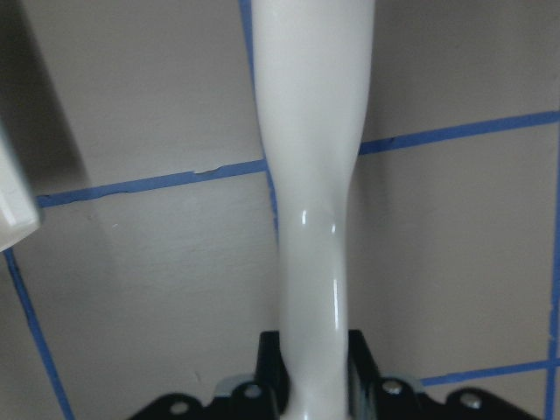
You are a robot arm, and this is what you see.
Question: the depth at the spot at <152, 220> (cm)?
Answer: Roughly 36.9 cm from the viewpoint.

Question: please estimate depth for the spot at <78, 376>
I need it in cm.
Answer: I'd estimate 41.5 cm.

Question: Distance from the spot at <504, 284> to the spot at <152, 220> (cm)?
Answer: Estimated: 33.7 cm.

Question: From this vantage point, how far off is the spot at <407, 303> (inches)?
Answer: The spot at <407, 303> sits about 15.5 in away.

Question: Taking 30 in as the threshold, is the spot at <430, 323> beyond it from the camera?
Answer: No.

